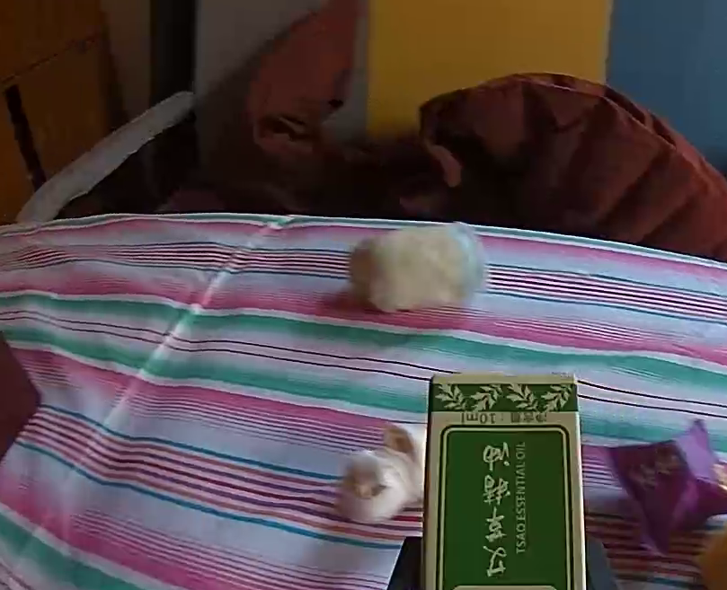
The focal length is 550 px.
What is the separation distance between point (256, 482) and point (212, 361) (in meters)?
0.10

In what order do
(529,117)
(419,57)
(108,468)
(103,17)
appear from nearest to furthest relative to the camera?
(108,468) → (529,117) → (419,57) → (103,17)

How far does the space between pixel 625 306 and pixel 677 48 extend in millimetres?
620

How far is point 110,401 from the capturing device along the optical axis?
31.1 centimetres

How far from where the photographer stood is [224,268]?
407mm

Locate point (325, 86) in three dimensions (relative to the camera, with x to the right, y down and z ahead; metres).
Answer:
(-0.073, -0.329, 0.833)

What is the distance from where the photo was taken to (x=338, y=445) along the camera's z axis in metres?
0.26

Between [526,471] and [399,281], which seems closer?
[526,471]

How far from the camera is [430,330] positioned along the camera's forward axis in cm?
31.8

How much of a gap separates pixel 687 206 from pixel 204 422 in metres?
0.44

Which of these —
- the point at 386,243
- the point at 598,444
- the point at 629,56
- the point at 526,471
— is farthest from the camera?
the point at 629,56

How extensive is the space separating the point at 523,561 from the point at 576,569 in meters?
0.01

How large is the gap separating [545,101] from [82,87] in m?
1.28

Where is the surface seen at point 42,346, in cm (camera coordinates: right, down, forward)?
(-24.7, 2.4, 37.0)

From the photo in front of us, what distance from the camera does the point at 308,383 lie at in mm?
296

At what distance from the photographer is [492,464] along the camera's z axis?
10.0 centimetres

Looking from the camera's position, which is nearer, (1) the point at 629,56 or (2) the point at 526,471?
(2) the point at 526,471

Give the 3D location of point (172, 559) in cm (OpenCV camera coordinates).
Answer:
(-9.2, 11.1, 21.9)

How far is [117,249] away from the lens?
0.48m

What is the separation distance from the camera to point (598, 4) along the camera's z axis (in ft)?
2.33

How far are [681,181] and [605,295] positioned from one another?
211 millimetres

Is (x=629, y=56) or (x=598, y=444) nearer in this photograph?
(x=598, y=444)

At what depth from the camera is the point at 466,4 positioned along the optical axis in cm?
78.5
